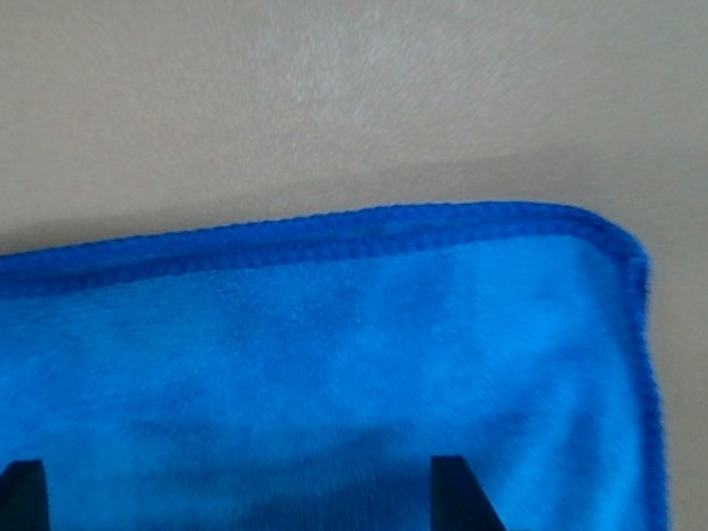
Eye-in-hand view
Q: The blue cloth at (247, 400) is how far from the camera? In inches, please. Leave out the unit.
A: 6.4
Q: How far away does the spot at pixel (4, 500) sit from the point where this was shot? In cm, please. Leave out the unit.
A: 12.6
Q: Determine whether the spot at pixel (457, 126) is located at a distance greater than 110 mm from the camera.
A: yep
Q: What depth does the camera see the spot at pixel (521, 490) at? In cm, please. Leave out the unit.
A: 17.5
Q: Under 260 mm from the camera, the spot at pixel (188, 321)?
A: yep
